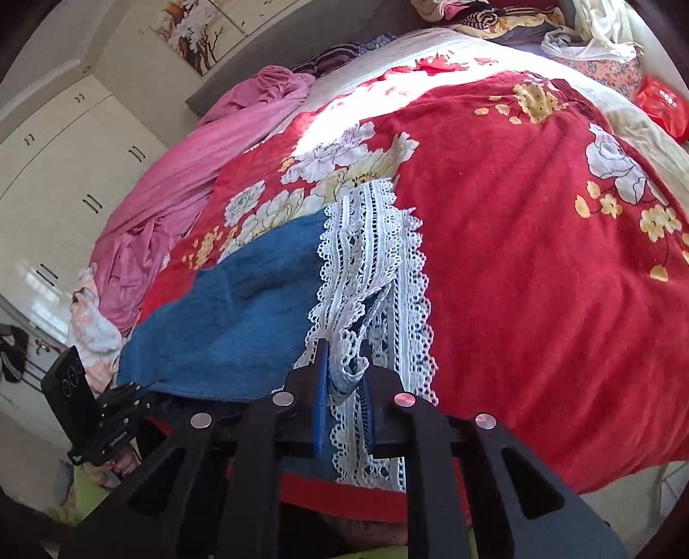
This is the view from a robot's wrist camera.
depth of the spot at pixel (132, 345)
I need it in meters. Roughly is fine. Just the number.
0.33
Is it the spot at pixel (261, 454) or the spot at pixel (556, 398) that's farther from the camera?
spot at pixel (556, 398)
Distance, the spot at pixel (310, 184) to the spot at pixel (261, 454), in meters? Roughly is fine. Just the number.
0.35
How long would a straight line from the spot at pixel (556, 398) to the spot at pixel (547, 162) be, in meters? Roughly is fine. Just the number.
0.18
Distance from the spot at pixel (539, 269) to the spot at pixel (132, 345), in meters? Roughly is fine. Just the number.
0.52
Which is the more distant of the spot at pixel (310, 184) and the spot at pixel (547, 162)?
spot at pixel (310, 184)
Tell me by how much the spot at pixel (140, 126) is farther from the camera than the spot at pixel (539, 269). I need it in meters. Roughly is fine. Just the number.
1.85
